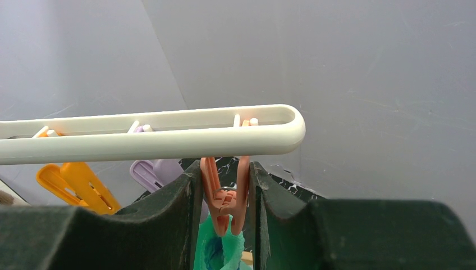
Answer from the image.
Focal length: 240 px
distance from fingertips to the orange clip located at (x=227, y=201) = 21 millimeters
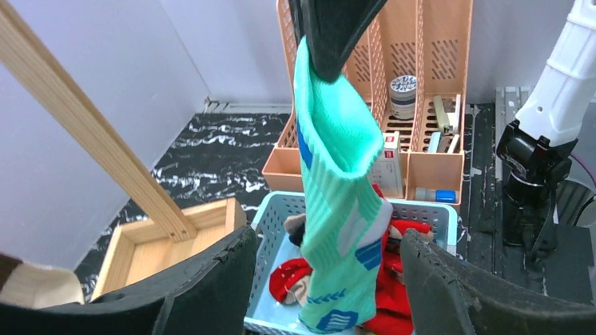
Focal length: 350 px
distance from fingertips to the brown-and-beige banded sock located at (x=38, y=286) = 314 millimeters
